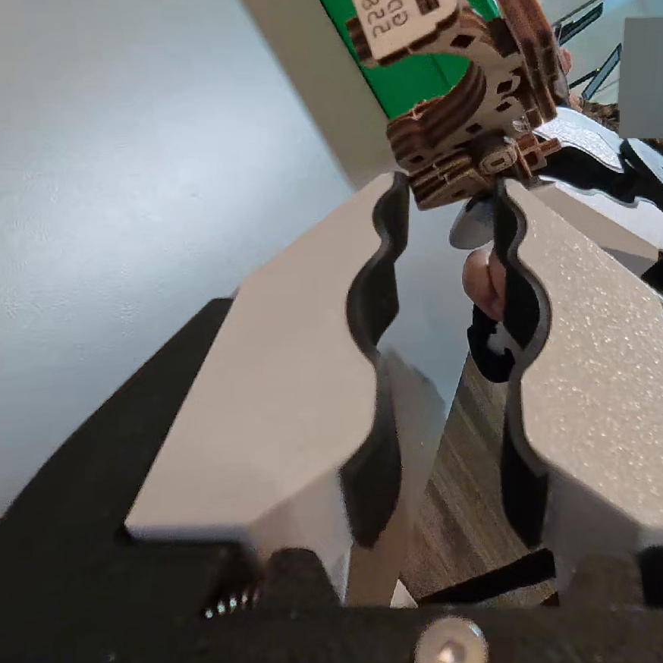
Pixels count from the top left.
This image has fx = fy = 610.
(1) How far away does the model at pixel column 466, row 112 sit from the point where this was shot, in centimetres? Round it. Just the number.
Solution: 13
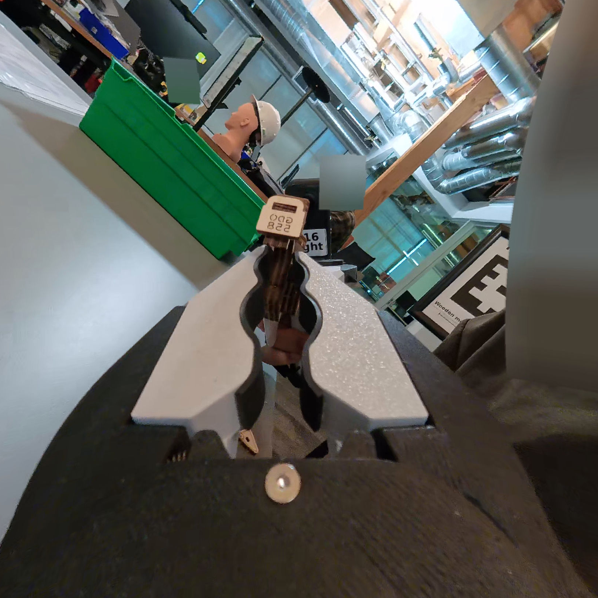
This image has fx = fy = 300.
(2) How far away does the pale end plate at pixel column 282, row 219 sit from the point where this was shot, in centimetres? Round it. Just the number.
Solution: 11
